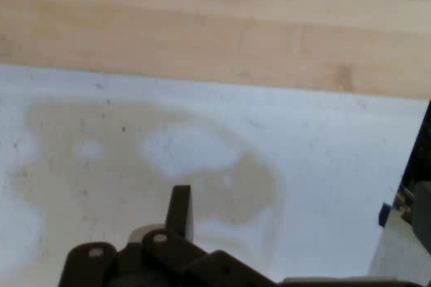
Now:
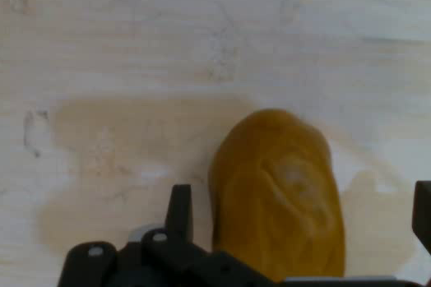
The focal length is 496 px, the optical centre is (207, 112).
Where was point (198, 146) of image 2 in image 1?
out of view
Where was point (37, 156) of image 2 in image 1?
out of view
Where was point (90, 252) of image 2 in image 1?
on the gripper
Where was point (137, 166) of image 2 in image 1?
out of view
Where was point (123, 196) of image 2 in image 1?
out of view
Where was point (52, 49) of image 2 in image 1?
out of view
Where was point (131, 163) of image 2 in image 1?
out of view
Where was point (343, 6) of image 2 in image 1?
out of view
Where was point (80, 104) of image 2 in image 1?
out of view
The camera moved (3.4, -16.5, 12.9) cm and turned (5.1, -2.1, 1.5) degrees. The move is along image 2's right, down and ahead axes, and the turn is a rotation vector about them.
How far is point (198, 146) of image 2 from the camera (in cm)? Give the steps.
Same point in image 1: out of view, so can't triangulate
Depth ≈ 24.1 cm
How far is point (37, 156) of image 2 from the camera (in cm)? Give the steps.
Same point in image 1: out of view, so can't triangulate
Depth ≈ 23.9 cm
